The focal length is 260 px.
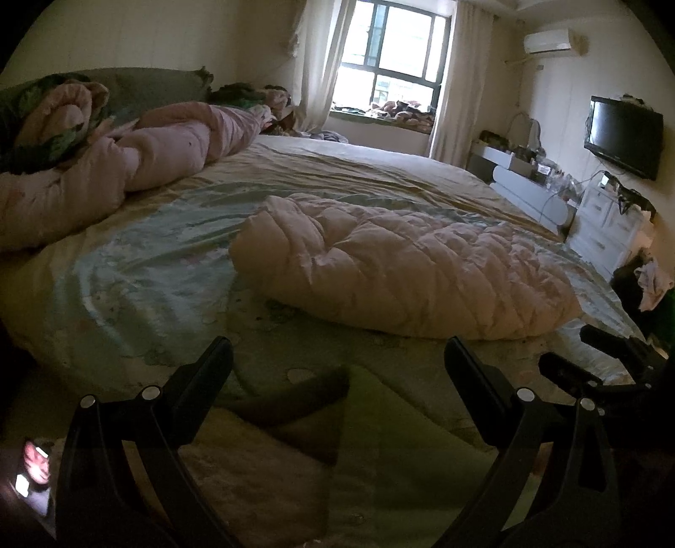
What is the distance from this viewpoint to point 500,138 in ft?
7.574

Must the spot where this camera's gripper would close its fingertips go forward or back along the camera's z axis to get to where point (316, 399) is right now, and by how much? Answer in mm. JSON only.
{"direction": "forward", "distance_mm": 93}

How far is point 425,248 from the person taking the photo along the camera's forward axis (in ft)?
1.038

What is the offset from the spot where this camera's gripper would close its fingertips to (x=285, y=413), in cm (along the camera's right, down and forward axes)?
(-4.6, 9.8, 7.8)

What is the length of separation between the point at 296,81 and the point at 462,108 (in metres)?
1.830

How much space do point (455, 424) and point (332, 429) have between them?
0.426 ft

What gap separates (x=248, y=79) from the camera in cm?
222.5

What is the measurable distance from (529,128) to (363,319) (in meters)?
3.365

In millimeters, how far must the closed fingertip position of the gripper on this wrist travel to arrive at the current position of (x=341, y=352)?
161

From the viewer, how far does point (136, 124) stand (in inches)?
26.17

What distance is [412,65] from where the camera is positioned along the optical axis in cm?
258.6

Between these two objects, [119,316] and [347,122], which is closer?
[119,316]

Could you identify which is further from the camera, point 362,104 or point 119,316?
point 362,104

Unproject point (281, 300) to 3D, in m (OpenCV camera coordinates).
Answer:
(-0.056, 0.033, 0.263)

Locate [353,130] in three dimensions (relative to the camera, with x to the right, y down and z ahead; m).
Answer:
(0.194, -1.554, 2.625)

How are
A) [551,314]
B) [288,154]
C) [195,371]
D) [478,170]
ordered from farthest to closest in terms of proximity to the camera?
[478,170] → [288,154] → [551,314] → [195,371]

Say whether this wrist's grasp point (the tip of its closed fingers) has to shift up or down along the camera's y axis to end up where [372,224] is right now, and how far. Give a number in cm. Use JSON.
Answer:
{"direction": "up", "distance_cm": 9.4}

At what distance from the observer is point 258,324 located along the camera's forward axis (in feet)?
0.967

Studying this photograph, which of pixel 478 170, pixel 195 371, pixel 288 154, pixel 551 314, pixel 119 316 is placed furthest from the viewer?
pixel 478 170

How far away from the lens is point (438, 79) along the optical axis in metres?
2.617

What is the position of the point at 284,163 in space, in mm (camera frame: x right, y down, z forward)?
(-217, -439, 1010)

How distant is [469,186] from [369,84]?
2600mm

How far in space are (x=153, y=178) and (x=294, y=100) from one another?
222.9cm

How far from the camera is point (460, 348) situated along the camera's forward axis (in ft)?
0.306

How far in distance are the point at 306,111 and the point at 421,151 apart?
1.371 m

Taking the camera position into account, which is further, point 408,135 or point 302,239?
point 408,135

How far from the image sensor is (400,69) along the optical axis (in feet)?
8.643
